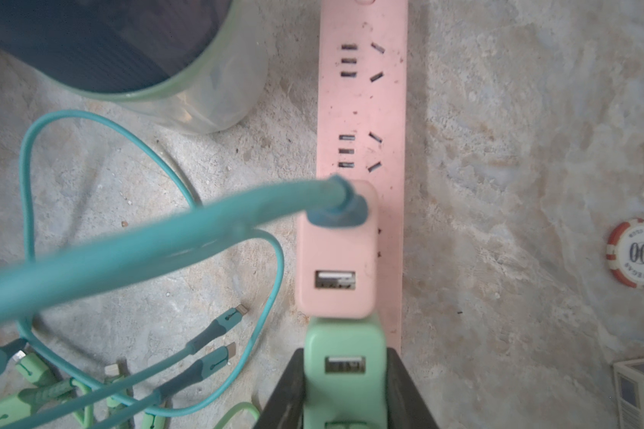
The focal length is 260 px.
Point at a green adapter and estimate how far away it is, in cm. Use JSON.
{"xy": [345, 346], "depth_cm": 8.0}
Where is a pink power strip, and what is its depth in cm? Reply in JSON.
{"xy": [361, 131], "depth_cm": 13.1}
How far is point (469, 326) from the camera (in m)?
0.159
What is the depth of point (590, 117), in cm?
16.4
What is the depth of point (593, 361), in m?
0.160
